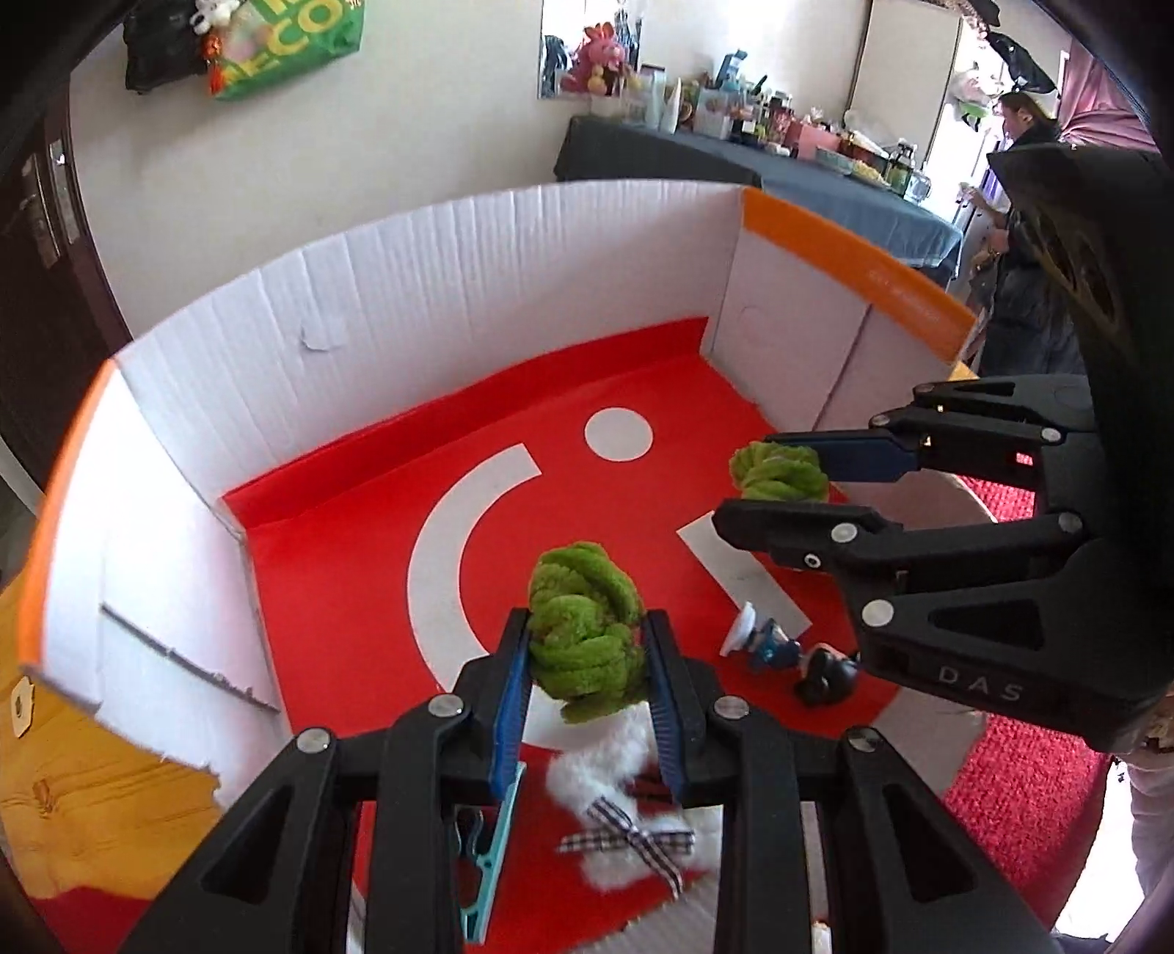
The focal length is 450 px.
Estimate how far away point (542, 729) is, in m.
0.13
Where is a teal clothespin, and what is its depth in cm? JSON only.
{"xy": [493, 861], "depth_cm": 9.4}
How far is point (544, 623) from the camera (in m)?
0.10
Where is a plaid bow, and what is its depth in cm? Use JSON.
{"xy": [632, 834], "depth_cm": 9.9}
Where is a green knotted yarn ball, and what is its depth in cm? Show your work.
Location: (584, 635)
Endpoints: (531, 633), (635, 631)
Apparent span = √((635 - 531)² + (633 - 631)²) = 104 px
True span ≈ 2.5 cm
Distance from the camera = focal length · true span / apparent span = 450 · 2.5 / 104 = 10.8 cm
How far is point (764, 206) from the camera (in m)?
0.16
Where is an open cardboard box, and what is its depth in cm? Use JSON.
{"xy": [470, 279], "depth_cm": 15.3}
